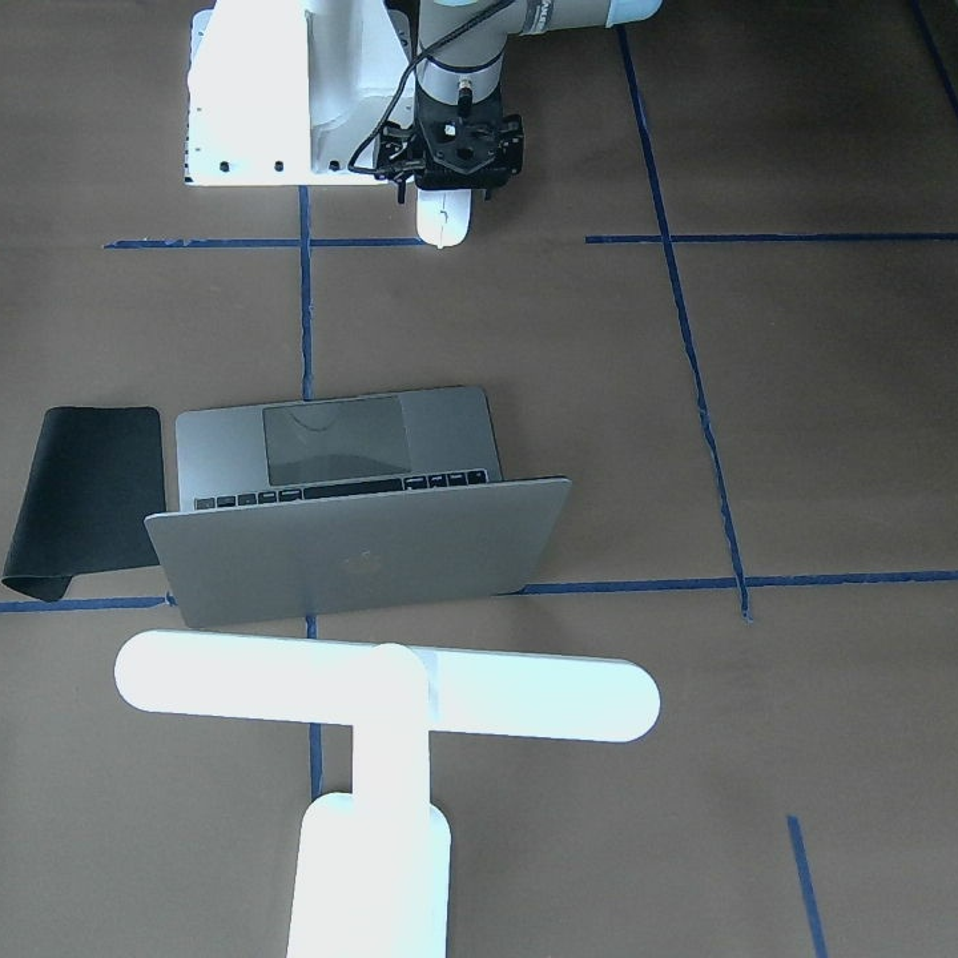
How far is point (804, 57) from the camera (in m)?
1.146
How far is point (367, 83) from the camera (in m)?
1.059
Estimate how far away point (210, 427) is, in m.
0.886
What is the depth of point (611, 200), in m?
1.041
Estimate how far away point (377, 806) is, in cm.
43.3
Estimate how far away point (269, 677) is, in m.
0.463
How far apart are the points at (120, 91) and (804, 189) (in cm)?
80.4
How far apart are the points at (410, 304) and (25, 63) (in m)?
0.555
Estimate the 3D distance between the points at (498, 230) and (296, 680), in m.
0.692
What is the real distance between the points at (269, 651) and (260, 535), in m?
0.207
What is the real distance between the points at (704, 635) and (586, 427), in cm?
23.0
